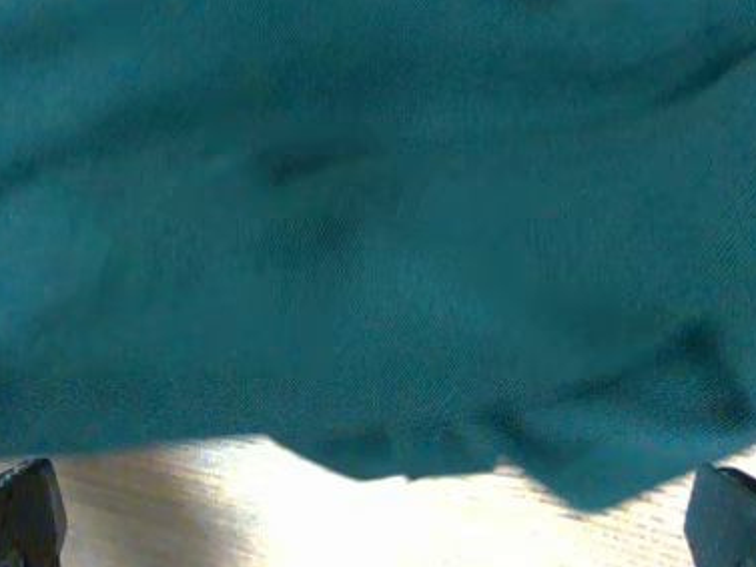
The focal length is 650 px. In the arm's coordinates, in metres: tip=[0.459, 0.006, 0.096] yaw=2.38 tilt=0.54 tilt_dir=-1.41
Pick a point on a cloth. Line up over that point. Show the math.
Cloth: pixel (430, 205)
Spot straight below the gripper: (536, 353)
Offset right in the image ≈ -0.032 m
Offset up in the image ≈ 0.039 m
Image right, in the arm's axes = (cos(yaw), sin(yaw)) = (cos(2.38), sin(2.38)) = (-0.724, 0.690)
Image up, in the arm's axes = (-sin(yaw), cos(yaw)) = (-0.690, -0.724)
Move = offset right × image right + offset up × image up = -0.032 × (-0.724, 0.690) + 0.039 × (-0.690, -0.724) = (-0.004, -0.050) m
Target = tip + move = (0.459, 0.006) + (-0.004, -0.050) = (0.455, -0.044) m
Length of the move = √((-0.004)² + (-0.050)²) = 0.050 m
Lined up to begin with (within 0.02 m)? 0.050 ≥ 0.02, so no
